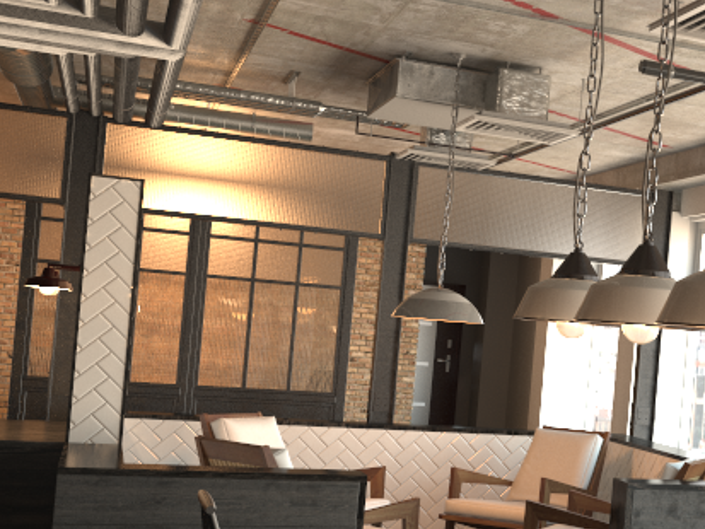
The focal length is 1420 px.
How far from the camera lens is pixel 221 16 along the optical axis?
28.6 ft

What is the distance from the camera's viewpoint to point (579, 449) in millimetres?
9574

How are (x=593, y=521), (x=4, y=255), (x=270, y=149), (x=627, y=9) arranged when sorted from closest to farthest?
(x=627, y=9) → (x=593, y=521) → (x=270, y=149) → (x=4, y=255)

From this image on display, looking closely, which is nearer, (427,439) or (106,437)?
(106,437)

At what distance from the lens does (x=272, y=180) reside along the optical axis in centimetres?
1100

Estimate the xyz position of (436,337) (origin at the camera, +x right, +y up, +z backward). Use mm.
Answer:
(968, -881, -18532)

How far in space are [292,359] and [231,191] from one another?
1.65 meters

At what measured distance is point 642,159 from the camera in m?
12.4

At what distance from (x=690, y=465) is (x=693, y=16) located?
112 inches

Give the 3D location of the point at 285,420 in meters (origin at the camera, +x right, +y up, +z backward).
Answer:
(-0.40, -1.03, -10.21)

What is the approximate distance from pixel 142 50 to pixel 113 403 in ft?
5.58

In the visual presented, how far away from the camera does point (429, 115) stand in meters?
9.68

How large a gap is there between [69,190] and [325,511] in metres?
4.63

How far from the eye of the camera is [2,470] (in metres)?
7.77

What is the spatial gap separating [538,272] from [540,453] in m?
7.19

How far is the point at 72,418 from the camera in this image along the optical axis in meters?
7.81

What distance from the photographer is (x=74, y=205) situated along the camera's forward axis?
35.5 ft

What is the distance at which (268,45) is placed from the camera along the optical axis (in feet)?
30.8

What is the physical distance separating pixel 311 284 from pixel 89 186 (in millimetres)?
4336

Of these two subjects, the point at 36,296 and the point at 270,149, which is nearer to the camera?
the point at 270,149

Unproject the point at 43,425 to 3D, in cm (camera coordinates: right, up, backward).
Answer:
(-151, -88, -876)

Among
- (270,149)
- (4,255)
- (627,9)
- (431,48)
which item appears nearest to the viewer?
(627,9)

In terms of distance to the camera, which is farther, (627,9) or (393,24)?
(393,24)
